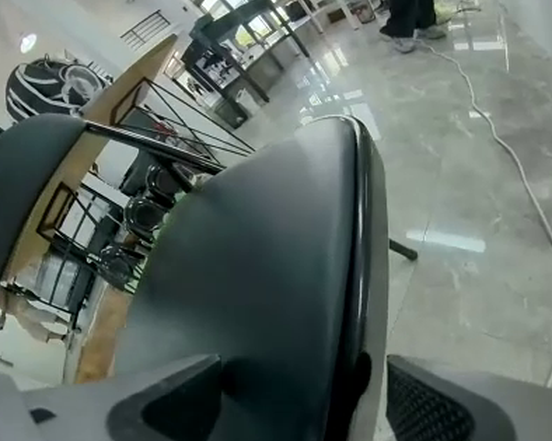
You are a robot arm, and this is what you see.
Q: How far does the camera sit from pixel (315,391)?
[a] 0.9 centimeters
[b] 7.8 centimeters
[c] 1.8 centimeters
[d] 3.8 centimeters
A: b
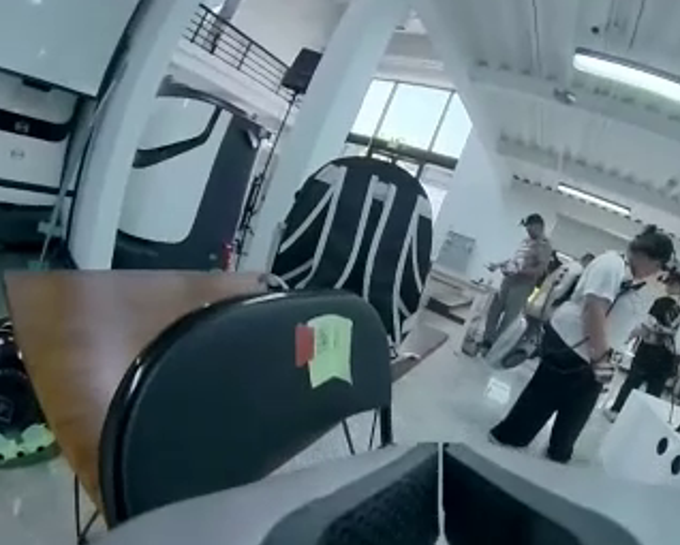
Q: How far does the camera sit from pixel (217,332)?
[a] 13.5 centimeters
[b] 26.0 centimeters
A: b
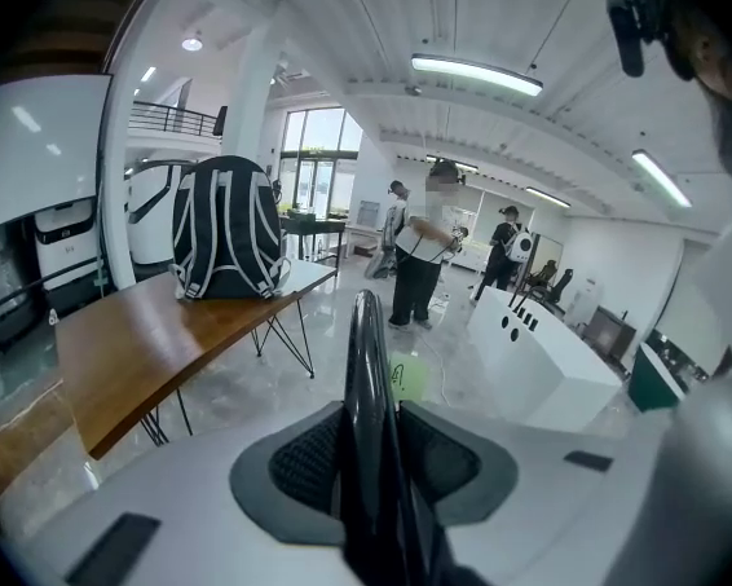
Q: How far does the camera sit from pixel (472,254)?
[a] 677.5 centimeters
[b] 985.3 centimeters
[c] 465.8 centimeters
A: c
